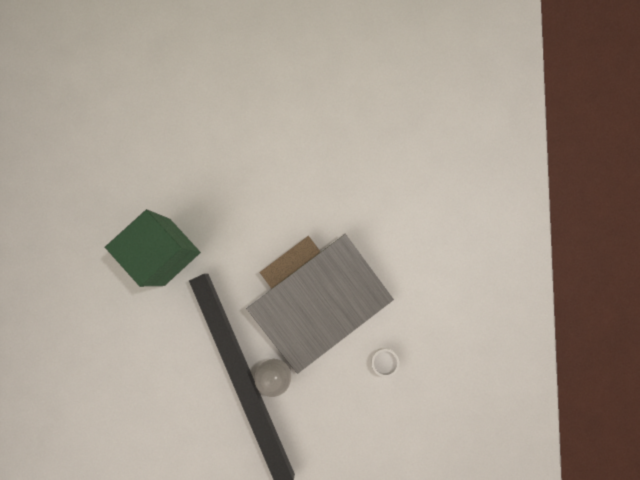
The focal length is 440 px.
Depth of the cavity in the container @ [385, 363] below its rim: 0.9 cm
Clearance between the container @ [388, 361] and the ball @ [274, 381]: 8.9 cm
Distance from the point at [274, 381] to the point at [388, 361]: 13.0 cm
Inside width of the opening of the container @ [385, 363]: 2.6 cm
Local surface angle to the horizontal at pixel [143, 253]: 0 degrees
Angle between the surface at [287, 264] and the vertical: 90 degrees
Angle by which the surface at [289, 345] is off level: 10 degrees
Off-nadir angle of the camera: 6 degrees
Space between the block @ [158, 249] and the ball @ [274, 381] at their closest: 14.0 cm
